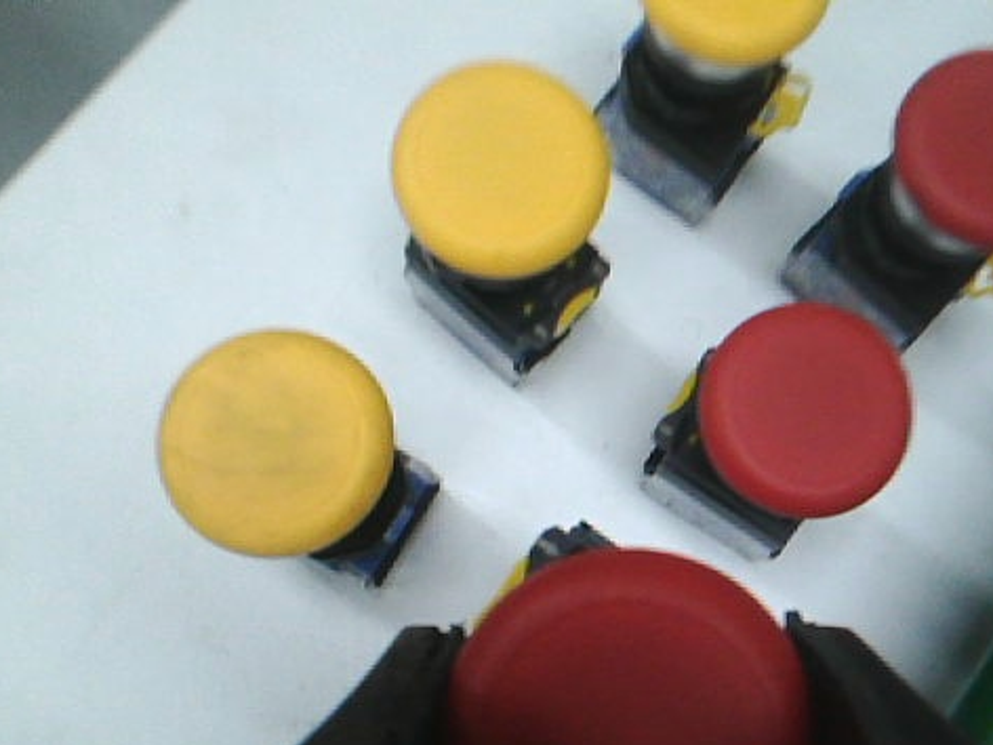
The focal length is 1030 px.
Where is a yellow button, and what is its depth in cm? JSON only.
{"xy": [276, 421], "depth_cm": 17.1}
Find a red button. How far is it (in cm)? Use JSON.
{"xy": [627, 695], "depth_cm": 10.6}
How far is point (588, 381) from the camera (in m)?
0.25
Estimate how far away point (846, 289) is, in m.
0.24
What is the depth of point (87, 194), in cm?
25.0
